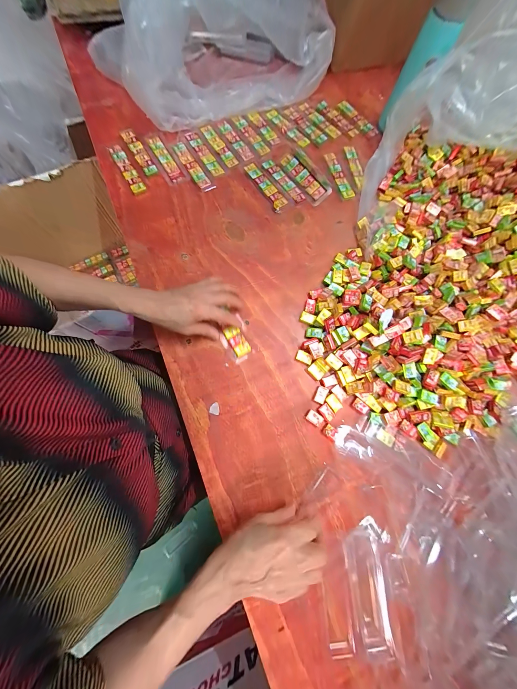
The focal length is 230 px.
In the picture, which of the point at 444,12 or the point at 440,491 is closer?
the point at 440,491

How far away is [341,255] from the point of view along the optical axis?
0.433 m

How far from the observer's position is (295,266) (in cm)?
43.0

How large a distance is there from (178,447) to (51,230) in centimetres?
70.9

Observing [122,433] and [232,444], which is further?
[232,444]

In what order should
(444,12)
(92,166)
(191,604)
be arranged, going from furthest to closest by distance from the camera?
(92,166) → (444,12) → (191,604)

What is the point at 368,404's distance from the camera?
36.6 centimetres

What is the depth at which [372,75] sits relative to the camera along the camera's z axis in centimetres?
57.0

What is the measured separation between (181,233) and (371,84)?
2.077ft

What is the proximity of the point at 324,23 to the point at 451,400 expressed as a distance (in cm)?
80.0

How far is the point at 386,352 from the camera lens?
0.366 metres

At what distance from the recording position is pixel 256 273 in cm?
42.5

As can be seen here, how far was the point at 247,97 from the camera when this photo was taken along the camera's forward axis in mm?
479

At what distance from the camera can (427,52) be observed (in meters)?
0.418

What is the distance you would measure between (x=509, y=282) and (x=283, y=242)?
1.345ft

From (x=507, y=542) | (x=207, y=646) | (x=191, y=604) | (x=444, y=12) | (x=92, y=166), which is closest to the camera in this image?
(x=191, y=604)

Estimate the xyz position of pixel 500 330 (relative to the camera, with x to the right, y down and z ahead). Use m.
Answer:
(0.416, -0.024, 0.395)

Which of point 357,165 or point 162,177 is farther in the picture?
point 357,165

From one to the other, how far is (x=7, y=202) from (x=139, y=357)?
52.5 cm

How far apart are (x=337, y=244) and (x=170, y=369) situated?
1.270 feet

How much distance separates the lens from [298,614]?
0.972ft

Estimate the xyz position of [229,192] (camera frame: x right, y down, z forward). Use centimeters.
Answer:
(-5.9, -30.6, 46.4)

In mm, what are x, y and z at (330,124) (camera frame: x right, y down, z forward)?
(163, -497, 520)
